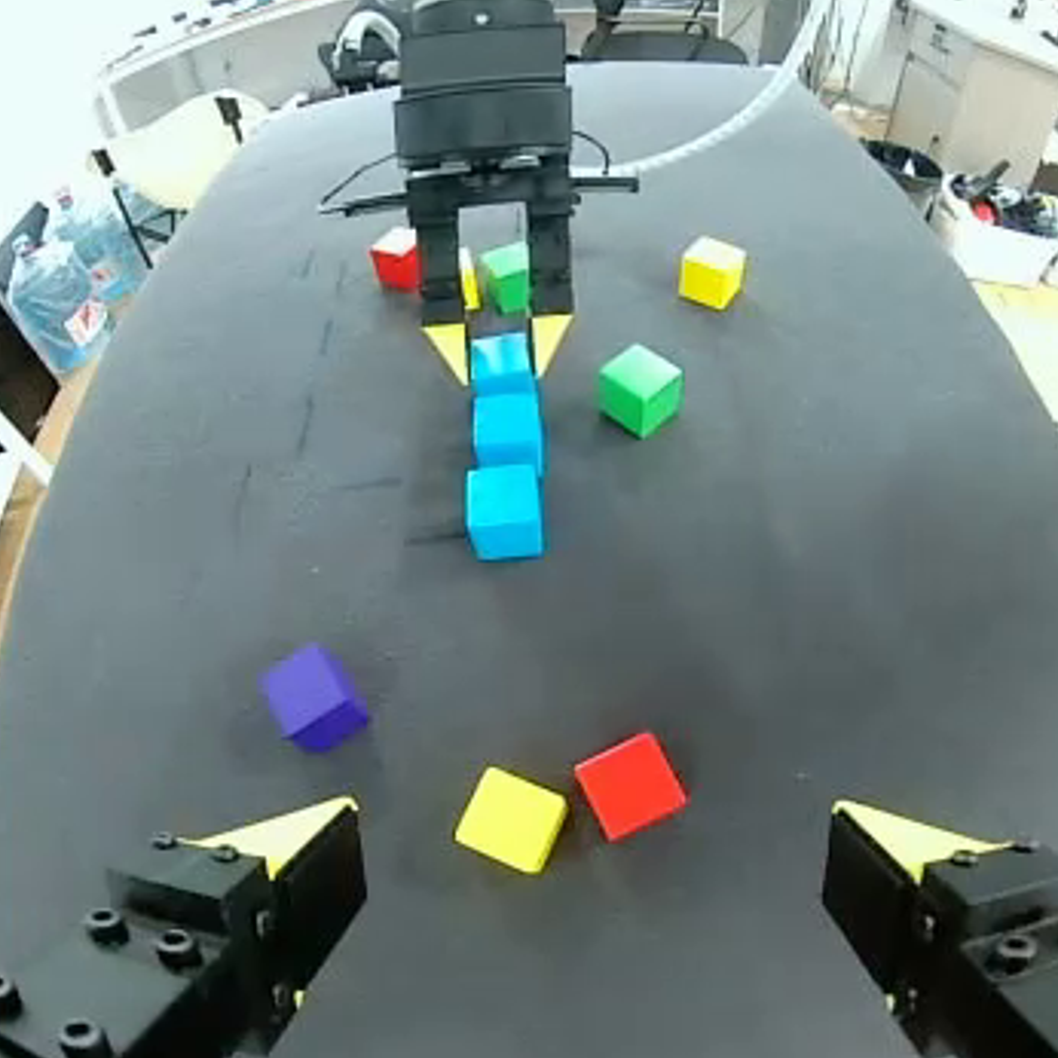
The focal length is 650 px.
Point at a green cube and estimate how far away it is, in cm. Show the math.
Position in the image: (640, 386)
Edge pixels: (611, 418), (667, 362)
Size in pixels = √((667 - 611)² + (418 - 362)²) = 79 px
True size ≈ 4.0 cm
Depth = focal length · true size / size in pixels = 650 · 4.0 / 79 = 32.9 cm
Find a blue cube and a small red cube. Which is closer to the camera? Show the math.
Blue cube: at (506, 493), depth ≈ 27.5 cm
Small red cube: at (634, 790), depth ≈ 21.7 cm
Comparison: 21.7 < 27.5
Answer: small red cube
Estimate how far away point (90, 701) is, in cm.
26.0
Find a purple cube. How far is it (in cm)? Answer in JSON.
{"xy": [307, 686], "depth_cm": 23.6}
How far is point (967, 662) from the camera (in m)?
0.263
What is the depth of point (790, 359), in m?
0.350
